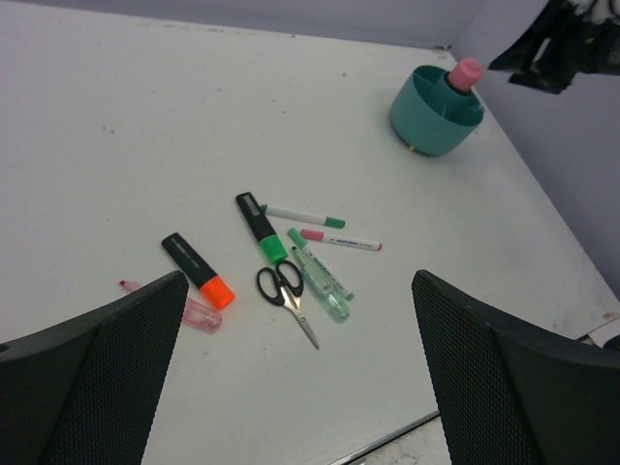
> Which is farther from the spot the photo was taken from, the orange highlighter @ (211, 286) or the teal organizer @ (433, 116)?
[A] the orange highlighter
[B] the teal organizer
[B]
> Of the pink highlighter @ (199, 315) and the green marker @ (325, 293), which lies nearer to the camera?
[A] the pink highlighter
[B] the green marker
[A]
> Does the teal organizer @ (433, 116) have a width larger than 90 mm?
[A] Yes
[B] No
[A]
